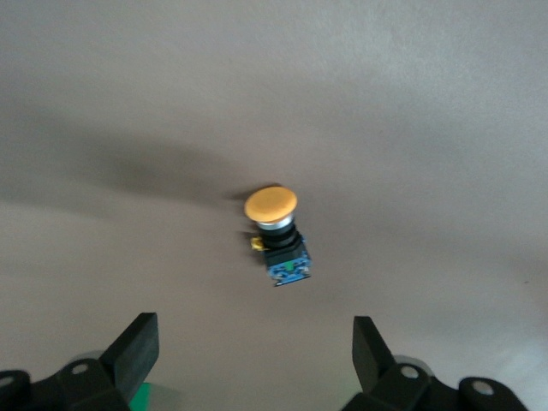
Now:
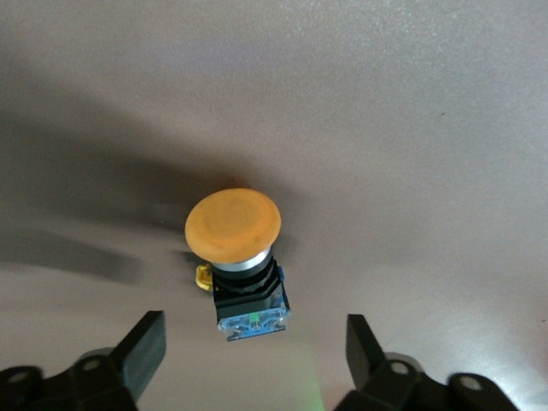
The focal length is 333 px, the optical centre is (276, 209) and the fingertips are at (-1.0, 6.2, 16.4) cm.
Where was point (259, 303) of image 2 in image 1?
[290, 254]
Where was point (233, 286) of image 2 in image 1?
[273, 241]
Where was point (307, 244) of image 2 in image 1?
[329, 223]
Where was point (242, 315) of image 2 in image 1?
[281, 264]
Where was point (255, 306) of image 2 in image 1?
[288, 256]
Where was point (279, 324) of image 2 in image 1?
[306, 273]
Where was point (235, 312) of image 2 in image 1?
[277, 261]
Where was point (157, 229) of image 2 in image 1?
[227, 217]
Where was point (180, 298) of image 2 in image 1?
[241, 267]
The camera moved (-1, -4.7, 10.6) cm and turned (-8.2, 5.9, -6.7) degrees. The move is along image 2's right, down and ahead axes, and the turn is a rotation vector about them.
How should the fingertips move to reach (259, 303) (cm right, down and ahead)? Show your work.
Same point in image 1: (290, 254)
Lens distortion: small
With the camera's turn undone = (290, 254) rotated by (8.2, -5.9, 6.7) degrees = (253, 205)
Disparity in y = 205 - 303 = -98 px
Pixels from centre = 205 - 209 = -4 px
Depth = (focal length × move down - pixels from centre × move ahead) / disparity = (333 × (-4.7) - (-4) × 10.6) / (-98) = (-1565.1 - (-42.4)) / (-98) = -1522.7 / (-98) = 15.5 cm
Right of the camera = (x - centre x) × depth / focal length = (259 - 276) × 15.5 / 333 = -0.8 cm
Down from the camera = (y - centre y) × depth / focal length = (303 - 209) × 15.5 / 333 = 4.4 cm
From the fingertips = (right, down, depth) - fingertips = (-0.8, 4.4, 15.5) - (-1.0, 6.2, 16.4) = (0.2, -1.8, -0.9) cm
Would the fingertips close on that exact spot? no
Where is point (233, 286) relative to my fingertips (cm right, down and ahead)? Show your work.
Same point in image 1: (273, 241)
Lens distortion: small
With the camera's turn undone = (273, 241) rotated by (8.2, -5.9, 6.7) degrees = (238, 191)
Disparity in y = 191 - 286 = -95 px
Pixels from centre = 191 - 209 = -18 px
Depth = (focal length × move down - pixels from centre × move ahead) / disparity = (333 × (-4.7) - (-18) × 10.6) / (-95) = (-1565.1 - (-190.8)) / (-95) = -1374.3 / (-95) = 14.5 cm
Right of the camera = (x - centre x) × depth / focal length = (233 - 276) × 14.5 / 333 = -1.9 cm
Down from the camera = (y - centre y) × depth / focal length = (286 - 209) × 14.5 / 333 = 3.4 cm
From the fingertips = (right, down, depth) - fingertips = (-1.9, 3.4, 14.5) - (-1.0, 6.2, 16.4) = (-0.9, -2.8, -1.9) cm
Would the fingertips close on that exact spot? no
